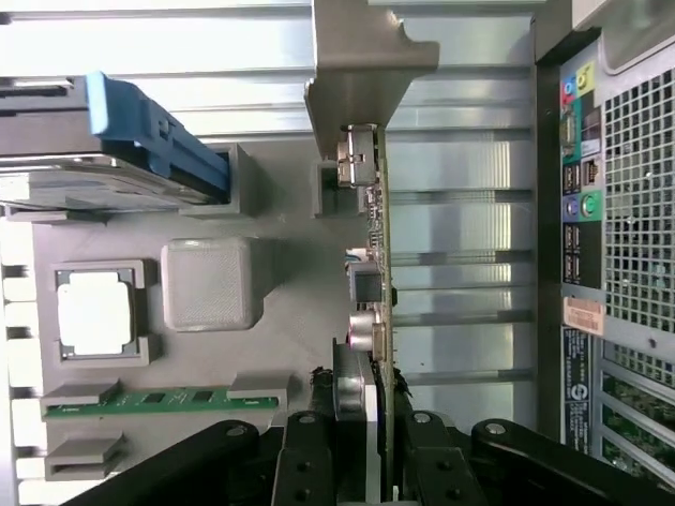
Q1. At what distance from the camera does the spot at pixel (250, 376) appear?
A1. approx. 27.0 cm

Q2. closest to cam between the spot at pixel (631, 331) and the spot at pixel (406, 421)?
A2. the spot at pixel (406, 421)

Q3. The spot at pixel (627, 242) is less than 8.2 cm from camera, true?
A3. no

